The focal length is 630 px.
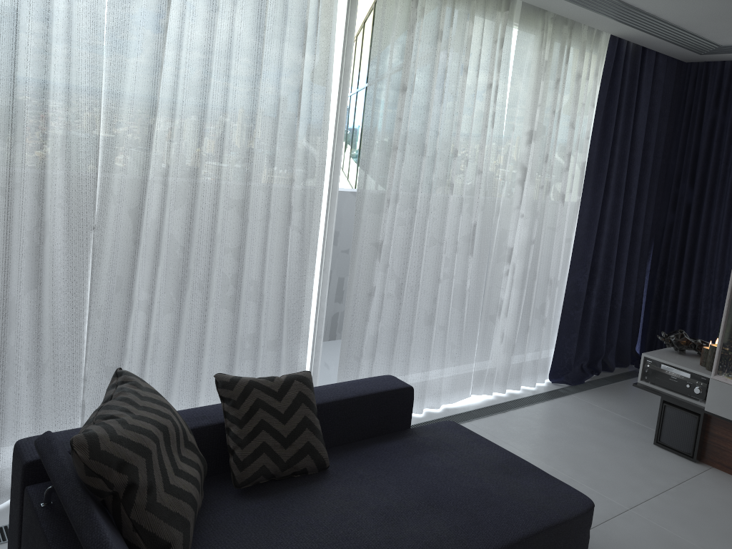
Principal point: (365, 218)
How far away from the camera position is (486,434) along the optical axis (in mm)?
3681

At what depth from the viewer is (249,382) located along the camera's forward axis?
2.37m

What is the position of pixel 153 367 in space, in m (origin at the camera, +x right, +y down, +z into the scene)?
(-0.96, 0.68, 2.86)

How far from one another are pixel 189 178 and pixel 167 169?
104 millimetres

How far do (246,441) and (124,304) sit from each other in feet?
2.79

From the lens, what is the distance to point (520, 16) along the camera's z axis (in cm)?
390

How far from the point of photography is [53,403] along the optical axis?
8.50 ft

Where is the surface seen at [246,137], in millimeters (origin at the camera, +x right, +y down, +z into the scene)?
(-548, -371, 2908)

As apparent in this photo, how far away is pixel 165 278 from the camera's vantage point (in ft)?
9.30

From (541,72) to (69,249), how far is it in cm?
295

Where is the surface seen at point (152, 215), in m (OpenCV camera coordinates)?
(-0.93, -0.01, 2.74)

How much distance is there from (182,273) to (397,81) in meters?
1.48

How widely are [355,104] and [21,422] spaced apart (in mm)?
2194

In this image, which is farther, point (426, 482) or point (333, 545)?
point (426, 482)

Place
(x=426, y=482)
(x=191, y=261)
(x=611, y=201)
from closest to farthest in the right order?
(x=426, y=482)
(x=191, y=261)
(x=611, y=201)

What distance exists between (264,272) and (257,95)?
0.85 m

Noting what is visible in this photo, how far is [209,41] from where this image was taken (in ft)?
8.92

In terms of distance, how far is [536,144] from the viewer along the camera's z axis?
166 inches

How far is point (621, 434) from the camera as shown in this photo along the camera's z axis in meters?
3.88

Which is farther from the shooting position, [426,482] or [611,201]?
[611,201]

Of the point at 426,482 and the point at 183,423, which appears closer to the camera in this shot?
the point at 183,423

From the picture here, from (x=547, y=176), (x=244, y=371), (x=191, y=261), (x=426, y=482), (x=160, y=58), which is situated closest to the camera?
(x=426, y=482)

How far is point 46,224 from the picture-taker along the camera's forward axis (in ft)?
8.01
